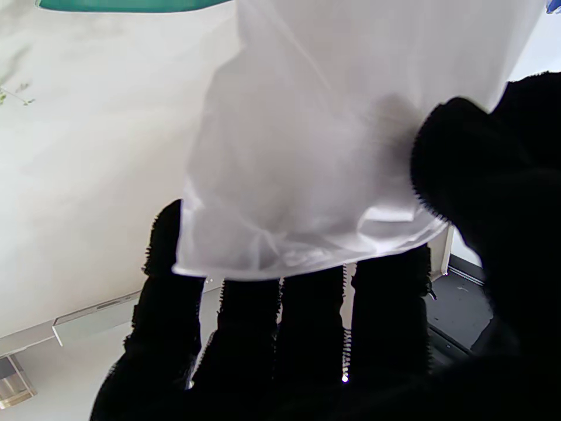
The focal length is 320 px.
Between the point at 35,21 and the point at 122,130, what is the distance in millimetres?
180

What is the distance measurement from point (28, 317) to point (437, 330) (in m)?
2.686

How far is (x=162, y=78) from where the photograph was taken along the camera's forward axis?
0.573m

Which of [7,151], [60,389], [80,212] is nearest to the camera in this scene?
[7,151]

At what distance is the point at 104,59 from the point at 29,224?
0.299 m

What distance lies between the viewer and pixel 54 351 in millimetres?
645

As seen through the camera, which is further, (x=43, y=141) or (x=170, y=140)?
(x=170, y=140)

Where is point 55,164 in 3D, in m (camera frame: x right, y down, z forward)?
(-0.364, -0.076, 0.544)

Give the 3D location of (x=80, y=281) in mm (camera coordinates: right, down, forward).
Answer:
(-377, 135, 631)

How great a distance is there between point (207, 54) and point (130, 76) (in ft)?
0.455

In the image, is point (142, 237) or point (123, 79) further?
point (142, 237)

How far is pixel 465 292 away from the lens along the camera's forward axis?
8.992ft

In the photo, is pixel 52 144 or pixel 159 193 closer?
pixel 52 144

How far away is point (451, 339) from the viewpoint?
7.849 feet

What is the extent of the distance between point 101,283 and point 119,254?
2.71 inches

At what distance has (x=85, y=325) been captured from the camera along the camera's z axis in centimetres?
65.5

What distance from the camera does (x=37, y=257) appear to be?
0.580 metres

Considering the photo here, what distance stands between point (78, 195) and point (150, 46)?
0.282m

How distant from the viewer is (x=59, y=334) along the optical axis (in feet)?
2.090

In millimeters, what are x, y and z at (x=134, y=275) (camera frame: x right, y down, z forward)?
(-297, 134, 678)

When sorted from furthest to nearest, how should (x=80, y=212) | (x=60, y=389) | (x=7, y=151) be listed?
(x=60, y=389), (x=80, y=212), (x=7, y=151)

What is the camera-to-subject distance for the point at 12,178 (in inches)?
20.59

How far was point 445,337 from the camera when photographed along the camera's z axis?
8.016 ft
